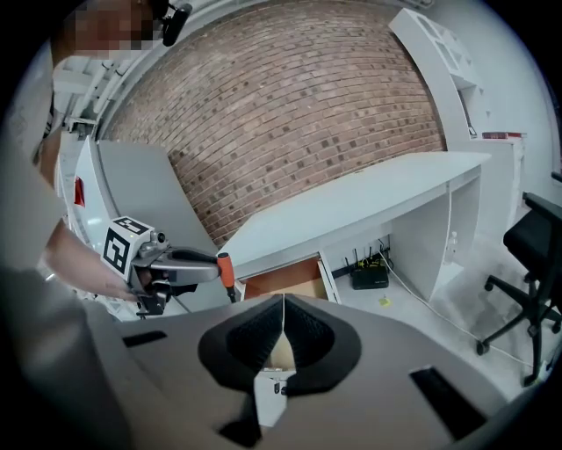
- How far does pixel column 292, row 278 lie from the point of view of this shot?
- Around 45.4 centimeters
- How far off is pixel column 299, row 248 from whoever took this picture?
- Around 36.2 centimeters
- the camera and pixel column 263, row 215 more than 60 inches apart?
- No
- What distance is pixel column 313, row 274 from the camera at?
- Around 44.7 centimeters
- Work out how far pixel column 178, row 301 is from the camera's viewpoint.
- Around 48.2 centimeters
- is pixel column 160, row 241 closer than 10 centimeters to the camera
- No
